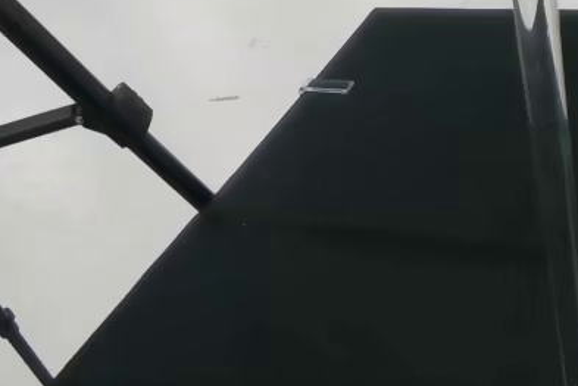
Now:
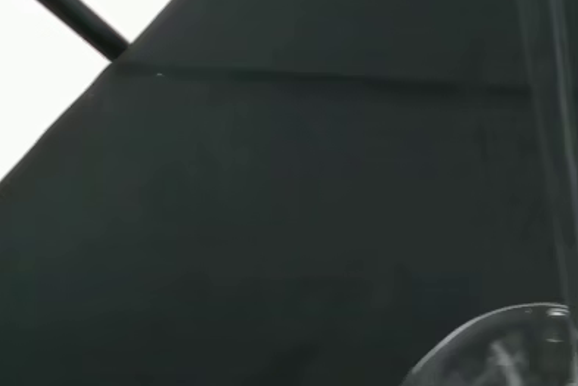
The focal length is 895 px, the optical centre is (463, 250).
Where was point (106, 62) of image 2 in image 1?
[195, 211]
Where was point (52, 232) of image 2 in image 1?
[158, 365]
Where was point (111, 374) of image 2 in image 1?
out of view
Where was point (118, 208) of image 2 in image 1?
[215, 346]
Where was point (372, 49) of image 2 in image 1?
[429, 210]
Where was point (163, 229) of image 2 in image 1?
[257, 366]
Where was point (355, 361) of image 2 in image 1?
out of view
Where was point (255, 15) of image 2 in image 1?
[324, 174]
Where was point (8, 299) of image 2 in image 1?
out of view
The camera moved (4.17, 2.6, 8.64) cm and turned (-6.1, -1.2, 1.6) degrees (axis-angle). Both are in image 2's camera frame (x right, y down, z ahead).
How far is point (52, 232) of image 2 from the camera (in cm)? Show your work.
In image 1: (158, 365)
Lens distortion: small
Without the rotation = (158, 365) rotated by (6.1, 1.2, -1.6) degrees = (183, 277)
Shift in x = 183 - 52 = 131 px
Pixels from centre = 183 - 463 = -280 px
Depth = (focal length × move right - pixels from centre × move ahead) / shift = (895 × 4.17 - (-280) × 8.64) / 131 = (3732.15 - (-2419.2)) / 131 = 6151.35 / 131 = 47.0 cm
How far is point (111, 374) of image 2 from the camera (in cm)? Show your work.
In image 1: out of view, so can't triangulate
Depth by eye ≈ 40.2 cm
